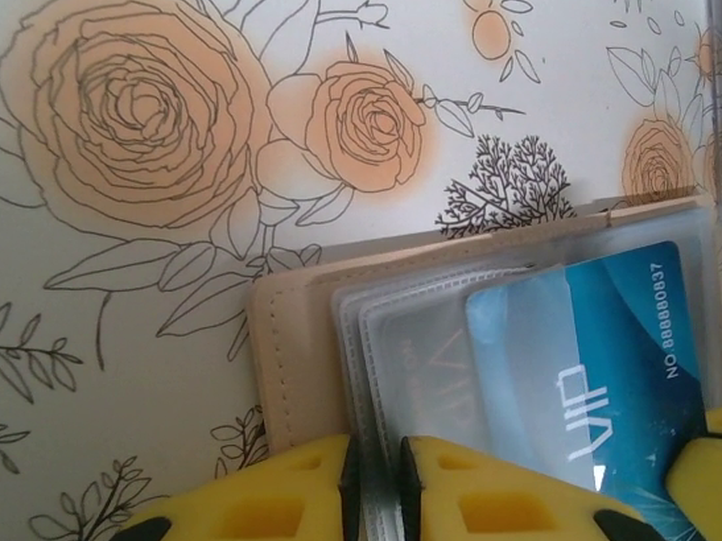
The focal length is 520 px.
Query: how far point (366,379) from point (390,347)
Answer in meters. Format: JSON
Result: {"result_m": 0.007}
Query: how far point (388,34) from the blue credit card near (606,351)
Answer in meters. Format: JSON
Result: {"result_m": 0.084}
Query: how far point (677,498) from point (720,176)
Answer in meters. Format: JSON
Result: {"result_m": 0.117}
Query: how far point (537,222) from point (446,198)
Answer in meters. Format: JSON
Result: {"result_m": 0.030}
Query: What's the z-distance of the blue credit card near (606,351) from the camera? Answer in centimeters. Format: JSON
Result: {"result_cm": 11.4}
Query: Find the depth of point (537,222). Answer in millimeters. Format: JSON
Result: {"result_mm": 129}
